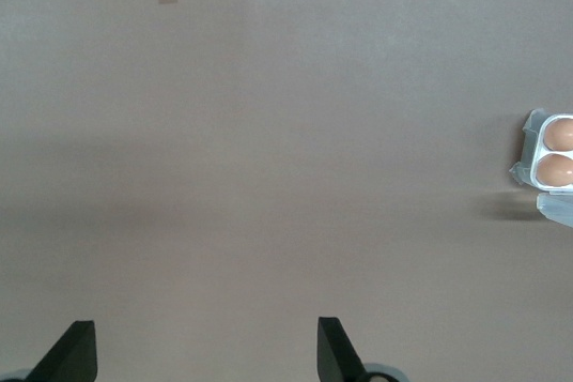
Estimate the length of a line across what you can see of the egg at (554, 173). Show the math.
Physical size ~ 4.1 cm
Edges: (554, 154), (554, 186)
Size in the image = 186 - 154 = 32 px
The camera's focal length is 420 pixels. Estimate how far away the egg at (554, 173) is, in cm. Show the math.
Depth = focal length * physical size / size in the image = 420 * 4.1 / 32 = 53.8 cm
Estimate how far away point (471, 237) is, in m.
0.589
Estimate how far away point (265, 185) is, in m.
0.570
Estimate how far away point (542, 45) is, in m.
0.528
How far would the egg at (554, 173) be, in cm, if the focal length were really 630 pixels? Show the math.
Depth = focal length * physical size / size in the image = 630 * 4.1 / 32 = 80.7 cm
